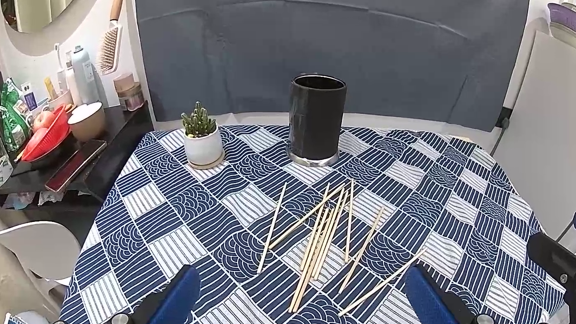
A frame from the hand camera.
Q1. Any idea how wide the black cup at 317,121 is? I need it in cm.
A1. Probably around 10.1 centimetres.

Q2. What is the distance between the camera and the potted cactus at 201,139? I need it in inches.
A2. Depth: 17.2 inches.

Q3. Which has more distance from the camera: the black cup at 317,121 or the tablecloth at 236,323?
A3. Looks like the black cup.

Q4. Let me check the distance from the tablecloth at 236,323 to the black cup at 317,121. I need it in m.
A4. Just about 0.357 metres.

